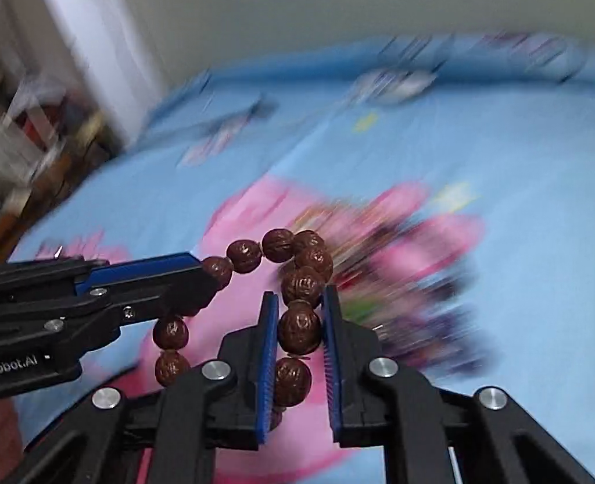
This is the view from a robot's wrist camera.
Measured from the camera, the spot at pixel 72,284 is 0.150 meters away.
Measured in 3D, the distance from the spot at pixel 167,127 to the spot at pixel 72,284 is 0.472 meters.
The spot at pixel 167,127 is at a depth of 0.556 meters.
The real-world distance between the spot at pixel 237,365 and the spot at pixel 323,10 is approximately 0.462 meters.
